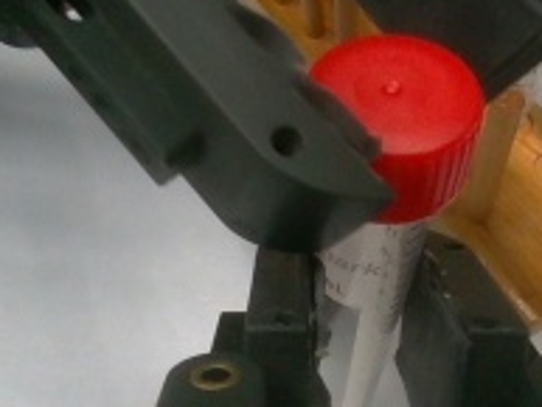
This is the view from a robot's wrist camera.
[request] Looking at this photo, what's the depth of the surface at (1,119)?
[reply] The surface at (1,119) sits 29.7 centimeters from the camera.
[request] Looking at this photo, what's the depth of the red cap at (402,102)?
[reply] The red cap at (402,102) sits 5.5 centimeters from the camera.
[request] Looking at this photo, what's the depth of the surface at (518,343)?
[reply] The surface at (518,343) sits 6.9 centimeters from the camera.
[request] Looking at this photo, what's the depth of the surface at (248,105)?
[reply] The surface at (248,105) sits 6.6 centimeters from the camera.
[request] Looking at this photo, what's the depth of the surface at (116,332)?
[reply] The surface at (116,332) sits 22.2 centimeters from the camera.
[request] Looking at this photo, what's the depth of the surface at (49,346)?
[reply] The surface at (49,346) sits 22.1 centimeters from the camera.
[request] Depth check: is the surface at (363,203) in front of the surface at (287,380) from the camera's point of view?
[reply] yes
